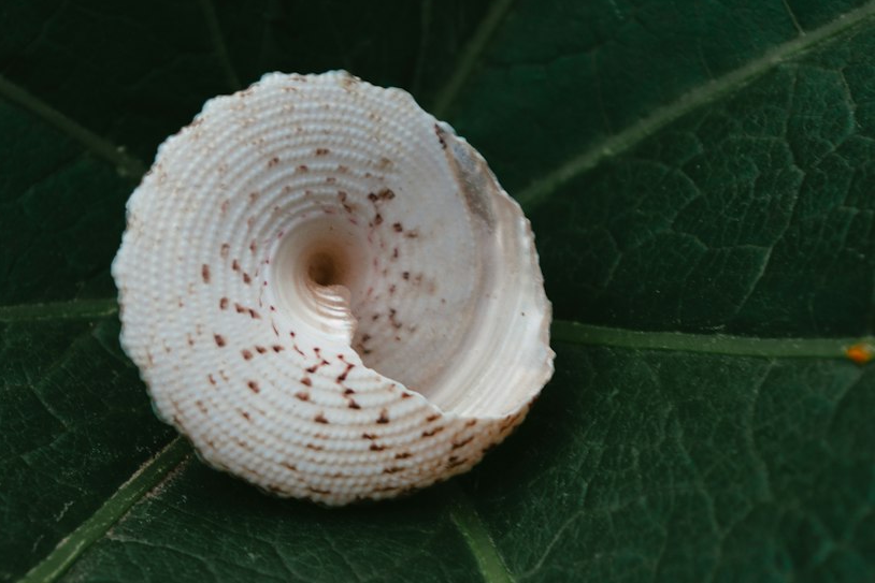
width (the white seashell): 4 cm
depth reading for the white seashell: 19 cm
